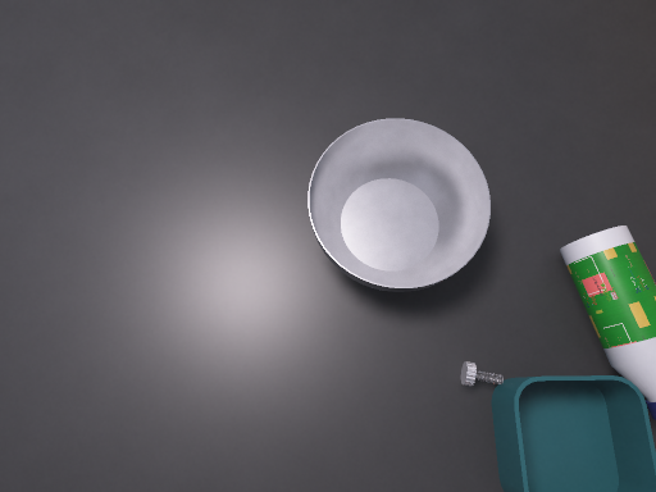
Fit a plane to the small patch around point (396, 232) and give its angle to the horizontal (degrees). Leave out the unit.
0
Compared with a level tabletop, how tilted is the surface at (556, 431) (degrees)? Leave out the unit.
0
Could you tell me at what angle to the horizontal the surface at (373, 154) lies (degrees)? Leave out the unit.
57
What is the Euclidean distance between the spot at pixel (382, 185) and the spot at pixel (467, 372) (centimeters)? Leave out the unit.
18.0
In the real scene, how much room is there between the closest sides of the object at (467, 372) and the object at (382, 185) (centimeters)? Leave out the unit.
6.9
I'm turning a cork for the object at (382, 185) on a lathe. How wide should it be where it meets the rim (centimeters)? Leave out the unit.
14.3
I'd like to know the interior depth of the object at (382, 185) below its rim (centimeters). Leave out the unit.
5.9
